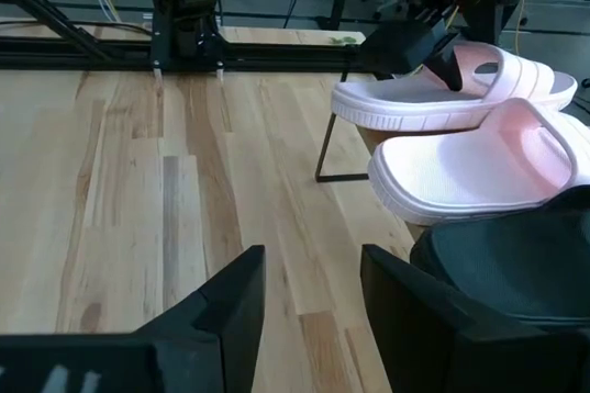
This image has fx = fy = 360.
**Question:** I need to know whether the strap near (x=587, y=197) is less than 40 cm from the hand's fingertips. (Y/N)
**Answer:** Y

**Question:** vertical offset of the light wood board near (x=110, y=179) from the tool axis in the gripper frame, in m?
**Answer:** Shift 0.079 m down.

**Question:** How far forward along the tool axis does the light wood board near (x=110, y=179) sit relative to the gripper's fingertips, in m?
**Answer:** 0.330 m more.

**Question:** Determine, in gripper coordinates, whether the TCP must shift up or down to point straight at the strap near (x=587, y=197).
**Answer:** Shift down.

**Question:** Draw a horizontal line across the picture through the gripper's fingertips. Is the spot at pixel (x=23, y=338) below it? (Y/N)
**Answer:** Y.

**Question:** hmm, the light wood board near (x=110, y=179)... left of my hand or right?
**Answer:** I'm going with left.

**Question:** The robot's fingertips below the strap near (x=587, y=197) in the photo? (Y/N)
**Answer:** Y.

